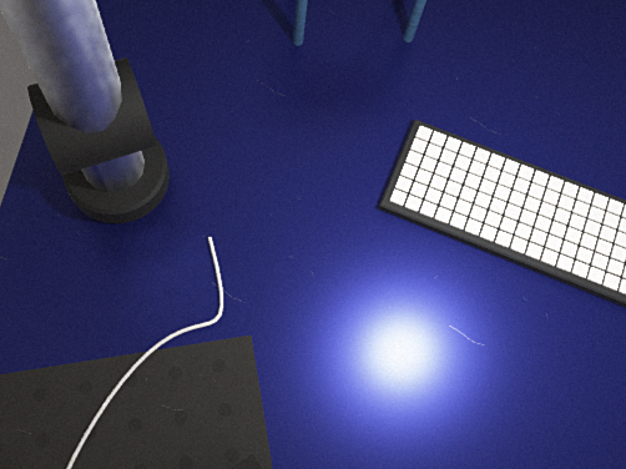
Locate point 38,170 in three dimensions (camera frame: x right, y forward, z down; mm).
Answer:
(-331, 821, -77)

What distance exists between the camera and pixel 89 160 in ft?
2.222

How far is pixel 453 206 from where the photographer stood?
0.831m

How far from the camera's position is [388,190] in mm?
835

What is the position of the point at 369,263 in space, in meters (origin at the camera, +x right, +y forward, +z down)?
(0.067, 0.813, 0.035)

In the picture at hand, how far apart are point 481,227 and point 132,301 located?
1.372 feet

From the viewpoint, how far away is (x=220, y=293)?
778mm

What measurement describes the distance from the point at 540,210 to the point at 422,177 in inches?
5.78

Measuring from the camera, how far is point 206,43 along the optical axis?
0.908 metres

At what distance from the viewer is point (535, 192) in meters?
0.847

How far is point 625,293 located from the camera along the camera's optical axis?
2.653 ft

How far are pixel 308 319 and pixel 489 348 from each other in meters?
0.209

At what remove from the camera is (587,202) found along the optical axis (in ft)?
2.783

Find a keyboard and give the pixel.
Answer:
(538,220)
